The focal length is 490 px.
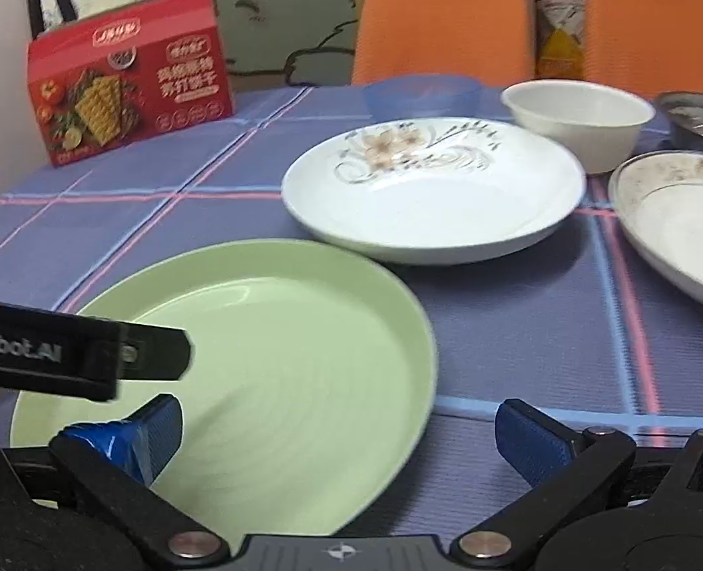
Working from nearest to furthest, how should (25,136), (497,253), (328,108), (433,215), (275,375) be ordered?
(275,375), (497,253), (433,215), (328,108), (25,136)

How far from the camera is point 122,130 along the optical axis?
1.617ft

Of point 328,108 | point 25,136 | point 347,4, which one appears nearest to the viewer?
point 328,108

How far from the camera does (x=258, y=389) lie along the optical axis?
192 millimetres

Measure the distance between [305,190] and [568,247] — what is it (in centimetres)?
15.7

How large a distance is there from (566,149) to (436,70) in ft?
2.189

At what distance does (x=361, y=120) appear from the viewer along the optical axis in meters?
0.451

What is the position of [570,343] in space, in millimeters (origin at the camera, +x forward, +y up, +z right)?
(198, -25, 94)

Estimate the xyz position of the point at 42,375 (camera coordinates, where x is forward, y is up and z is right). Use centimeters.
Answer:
(8.9, -1.9, -6.5)

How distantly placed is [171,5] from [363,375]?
0.483 m

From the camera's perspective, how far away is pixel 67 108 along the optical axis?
1.498ft

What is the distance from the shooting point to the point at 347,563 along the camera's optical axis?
5.3 cm

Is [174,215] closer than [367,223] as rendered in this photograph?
No

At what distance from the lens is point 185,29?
0.458 meters

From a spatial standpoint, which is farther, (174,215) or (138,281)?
(174,215)

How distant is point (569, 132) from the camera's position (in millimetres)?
287

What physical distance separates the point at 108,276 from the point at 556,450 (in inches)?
10.87

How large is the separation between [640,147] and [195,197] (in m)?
0.363

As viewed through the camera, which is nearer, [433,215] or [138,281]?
[138,281]

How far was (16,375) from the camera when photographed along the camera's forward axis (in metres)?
0.086

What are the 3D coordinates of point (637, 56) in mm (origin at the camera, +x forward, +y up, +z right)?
(760, 434, 548)

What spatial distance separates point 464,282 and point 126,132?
1.419ft

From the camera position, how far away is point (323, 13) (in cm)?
139.2
